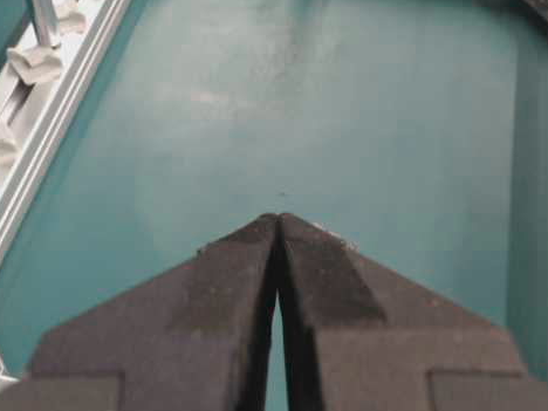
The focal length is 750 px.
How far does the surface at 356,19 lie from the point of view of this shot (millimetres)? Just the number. 420
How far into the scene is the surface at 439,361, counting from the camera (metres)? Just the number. 0.076
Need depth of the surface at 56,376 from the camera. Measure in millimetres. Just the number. 72
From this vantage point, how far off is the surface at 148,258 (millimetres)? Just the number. 325
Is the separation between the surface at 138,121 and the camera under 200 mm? No
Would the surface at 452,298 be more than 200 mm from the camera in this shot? Yes
